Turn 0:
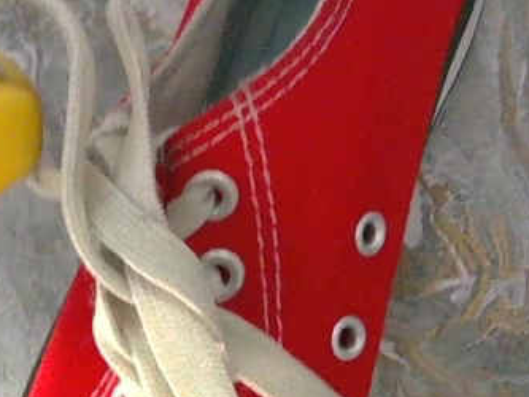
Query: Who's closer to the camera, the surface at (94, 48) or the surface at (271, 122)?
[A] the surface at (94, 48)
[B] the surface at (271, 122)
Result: B
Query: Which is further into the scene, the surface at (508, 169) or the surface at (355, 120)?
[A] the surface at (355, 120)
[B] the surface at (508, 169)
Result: B
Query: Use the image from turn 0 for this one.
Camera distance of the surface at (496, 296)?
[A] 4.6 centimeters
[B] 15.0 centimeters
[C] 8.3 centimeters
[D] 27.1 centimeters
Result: B
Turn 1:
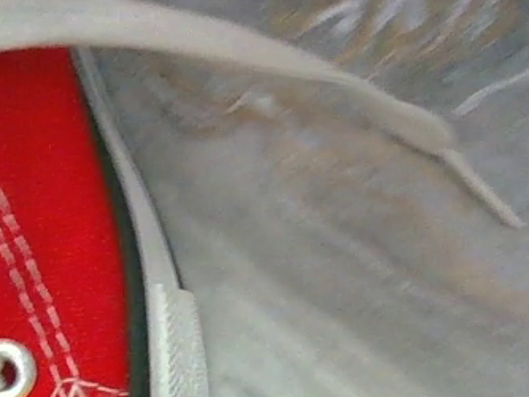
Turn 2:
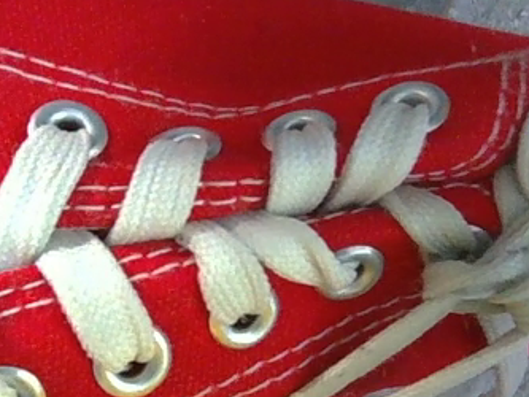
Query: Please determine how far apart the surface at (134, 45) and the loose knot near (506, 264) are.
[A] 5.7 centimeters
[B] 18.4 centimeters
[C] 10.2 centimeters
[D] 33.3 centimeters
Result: A
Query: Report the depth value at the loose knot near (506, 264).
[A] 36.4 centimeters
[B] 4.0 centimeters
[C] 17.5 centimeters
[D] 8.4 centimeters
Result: D
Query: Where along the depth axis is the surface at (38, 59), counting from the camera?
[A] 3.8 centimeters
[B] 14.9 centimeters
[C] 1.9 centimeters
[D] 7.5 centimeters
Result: D
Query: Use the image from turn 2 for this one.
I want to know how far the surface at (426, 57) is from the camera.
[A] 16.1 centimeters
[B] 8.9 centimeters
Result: B
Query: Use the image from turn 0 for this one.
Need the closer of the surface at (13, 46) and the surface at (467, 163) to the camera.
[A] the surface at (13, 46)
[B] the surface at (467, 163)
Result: B
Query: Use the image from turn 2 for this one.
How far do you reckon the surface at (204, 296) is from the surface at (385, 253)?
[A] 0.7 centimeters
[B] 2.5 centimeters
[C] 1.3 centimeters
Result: B
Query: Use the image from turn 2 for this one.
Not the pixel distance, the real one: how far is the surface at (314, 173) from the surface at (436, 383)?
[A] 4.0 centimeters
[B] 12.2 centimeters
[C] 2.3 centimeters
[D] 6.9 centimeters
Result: A
